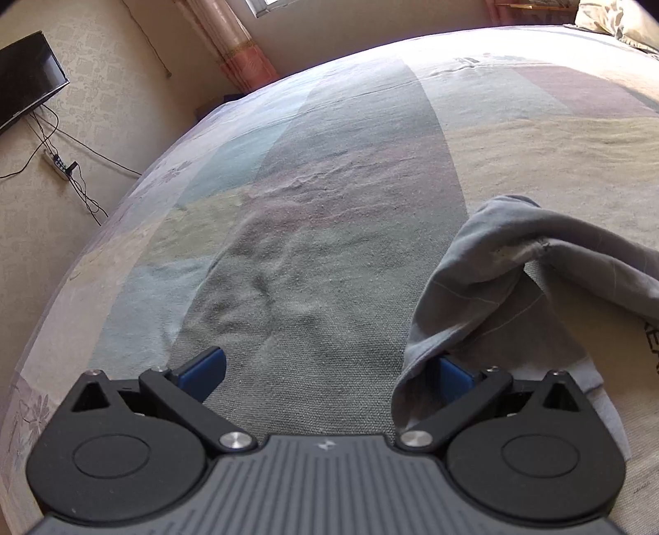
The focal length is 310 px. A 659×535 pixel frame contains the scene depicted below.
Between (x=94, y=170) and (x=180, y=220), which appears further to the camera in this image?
(x=94, y=170)

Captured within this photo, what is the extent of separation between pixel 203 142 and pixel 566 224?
2.787 feet

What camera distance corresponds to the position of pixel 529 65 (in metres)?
0.359

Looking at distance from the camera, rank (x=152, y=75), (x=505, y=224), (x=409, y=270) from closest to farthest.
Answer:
(x=505, y=224)
(x=409, y=270)
(x=152, y=75)

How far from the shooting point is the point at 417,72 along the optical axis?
0.472 m

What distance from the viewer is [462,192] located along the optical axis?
0.718ft

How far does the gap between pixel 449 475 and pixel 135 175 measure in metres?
1.888

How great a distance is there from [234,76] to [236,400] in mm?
2337

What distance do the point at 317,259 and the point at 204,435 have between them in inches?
7.09

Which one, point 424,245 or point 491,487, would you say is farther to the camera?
point 424,245

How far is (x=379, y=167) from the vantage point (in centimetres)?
28.5

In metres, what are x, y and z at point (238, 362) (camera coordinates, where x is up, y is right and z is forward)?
(-0.058, -0.060, 0.198)

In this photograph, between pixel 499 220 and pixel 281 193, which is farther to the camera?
pixel 281 193

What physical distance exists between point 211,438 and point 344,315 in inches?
5.24

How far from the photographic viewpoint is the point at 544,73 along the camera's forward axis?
318 millimetres

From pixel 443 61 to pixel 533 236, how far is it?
585mm

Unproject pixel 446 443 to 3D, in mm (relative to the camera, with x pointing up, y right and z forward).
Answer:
(-39, 29, 62)

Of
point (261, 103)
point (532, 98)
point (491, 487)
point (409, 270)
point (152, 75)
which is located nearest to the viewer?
point (491, 487)

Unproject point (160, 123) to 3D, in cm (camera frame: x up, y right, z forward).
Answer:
(101.1, -108.6, 161.3)

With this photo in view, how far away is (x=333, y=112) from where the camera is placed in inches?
17.92

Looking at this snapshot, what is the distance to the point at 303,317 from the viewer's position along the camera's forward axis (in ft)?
0.658

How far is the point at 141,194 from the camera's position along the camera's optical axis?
0.671 m

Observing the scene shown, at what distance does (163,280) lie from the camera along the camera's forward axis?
316 mm
